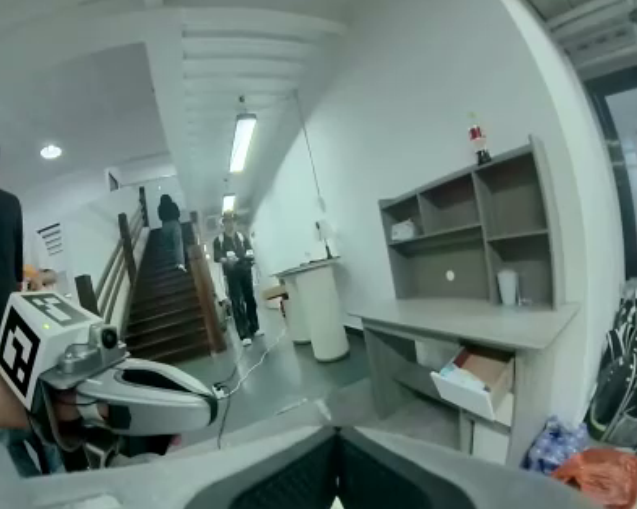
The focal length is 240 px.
### the depth at pixel (393, 409)?
approximately 1.31 m

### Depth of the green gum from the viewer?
I don't see the green gum anywhere in the frame.

### At which pixel can you see the drawer, and how far away, in meters?
(478, 375), 0.61 m

